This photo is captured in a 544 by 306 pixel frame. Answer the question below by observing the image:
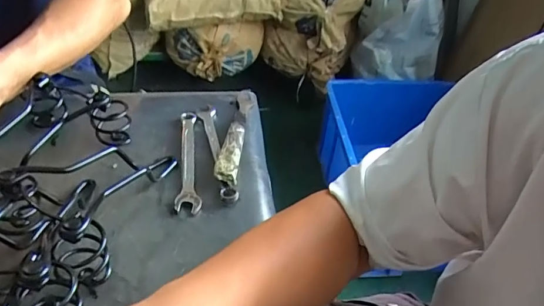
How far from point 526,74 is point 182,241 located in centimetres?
31.8

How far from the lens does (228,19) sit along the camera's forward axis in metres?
1.567

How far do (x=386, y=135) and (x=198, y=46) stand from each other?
0.753 meters

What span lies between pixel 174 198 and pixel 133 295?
11.2 centimetres

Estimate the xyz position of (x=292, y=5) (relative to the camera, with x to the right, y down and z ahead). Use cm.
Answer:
(7.0, -50.9, 150.0)

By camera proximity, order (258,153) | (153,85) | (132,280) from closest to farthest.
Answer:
(132,280) < (258,153) < (153,85)

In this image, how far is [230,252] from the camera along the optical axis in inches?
11.92

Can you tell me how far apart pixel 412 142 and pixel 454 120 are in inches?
2.33

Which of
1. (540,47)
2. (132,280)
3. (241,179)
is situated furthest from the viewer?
(241,179)

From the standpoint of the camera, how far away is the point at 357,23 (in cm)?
158.1

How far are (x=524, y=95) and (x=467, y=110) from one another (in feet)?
0.156

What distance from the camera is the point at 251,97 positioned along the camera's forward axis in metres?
0.596

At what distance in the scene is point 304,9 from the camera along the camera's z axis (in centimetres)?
147.5

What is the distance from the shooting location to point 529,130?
0.914 feet

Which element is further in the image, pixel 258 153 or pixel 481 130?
pixel 258 153

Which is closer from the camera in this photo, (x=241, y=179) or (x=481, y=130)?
(x=481, y=130)

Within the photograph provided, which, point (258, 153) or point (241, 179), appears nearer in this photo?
point (241, 179)

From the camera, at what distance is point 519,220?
0.957 feet

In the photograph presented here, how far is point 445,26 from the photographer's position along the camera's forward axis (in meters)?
1.420

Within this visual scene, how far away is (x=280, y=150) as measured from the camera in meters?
1.676

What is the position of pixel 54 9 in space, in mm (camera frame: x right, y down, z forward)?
(-260, -172, 520)

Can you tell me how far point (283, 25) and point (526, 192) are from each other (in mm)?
1407

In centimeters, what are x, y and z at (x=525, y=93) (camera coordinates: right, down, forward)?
(16.4, -3.9, 28.1)
